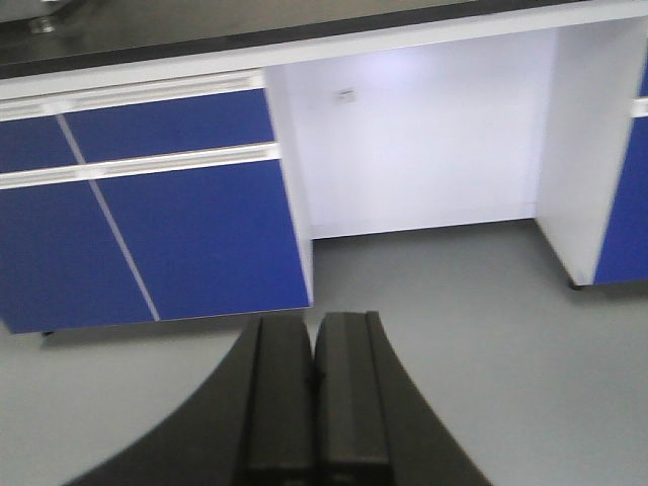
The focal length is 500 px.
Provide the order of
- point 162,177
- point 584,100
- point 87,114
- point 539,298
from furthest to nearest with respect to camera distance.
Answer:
1. point 539,298
2. point 584,100
3. point 162,177
4. point 87,114

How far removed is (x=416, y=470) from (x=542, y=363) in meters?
1.18

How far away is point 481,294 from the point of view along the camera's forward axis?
4.236 feet

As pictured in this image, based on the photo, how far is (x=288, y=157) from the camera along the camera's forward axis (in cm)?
109.5

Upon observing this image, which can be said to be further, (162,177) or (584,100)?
(584,100)

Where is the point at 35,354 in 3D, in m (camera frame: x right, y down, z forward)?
(-0.755, 0.357, 1.352)

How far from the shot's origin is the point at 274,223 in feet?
3.55

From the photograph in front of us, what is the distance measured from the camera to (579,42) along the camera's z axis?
1.08 meters

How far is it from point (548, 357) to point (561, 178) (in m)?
0.45

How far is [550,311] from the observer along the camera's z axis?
1216 mm

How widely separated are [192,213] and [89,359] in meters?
0.56

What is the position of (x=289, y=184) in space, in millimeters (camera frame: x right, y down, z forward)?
(-55, -79, 1040)

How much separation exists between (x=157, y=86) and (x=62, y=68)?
6.20 inches

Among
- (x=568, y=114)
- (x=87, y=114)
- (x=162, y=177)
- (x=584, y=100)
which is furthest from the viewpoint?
(x=568, y=114)

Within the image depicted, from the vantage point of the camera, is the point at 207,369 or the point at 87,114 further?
the point at 207,369

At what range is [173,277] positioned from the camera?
117.6cm

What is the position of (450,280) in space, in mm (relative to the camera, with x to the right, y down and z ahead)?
(363, 157, 1345)

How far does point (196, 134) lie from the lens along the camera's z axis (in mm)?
958

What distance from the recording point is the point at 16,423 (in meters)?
1.18

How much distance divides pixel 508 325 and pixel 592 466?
1.139 feet

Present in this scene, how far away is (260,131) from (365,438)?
2.987 feet

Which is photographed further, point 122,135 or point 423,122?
point 423,122

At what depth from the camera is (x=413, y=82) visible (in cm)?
125.0
